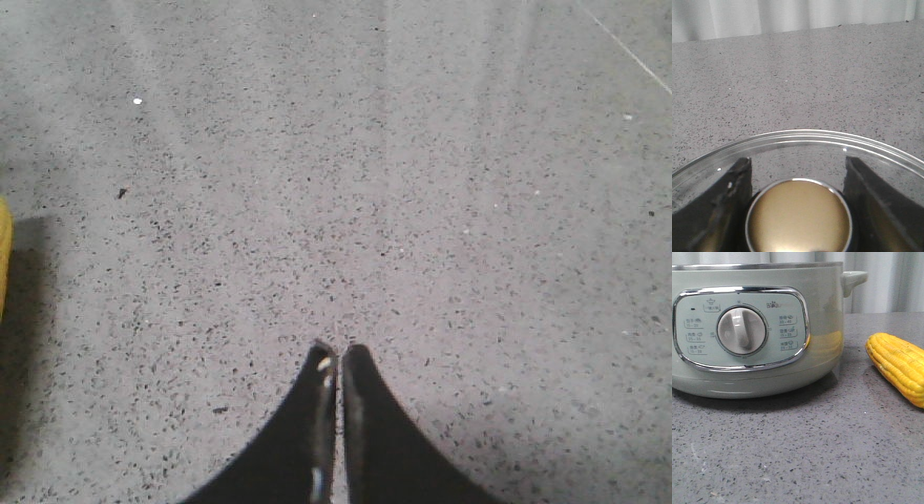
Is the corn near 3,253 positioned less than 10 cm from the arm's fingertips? Nope
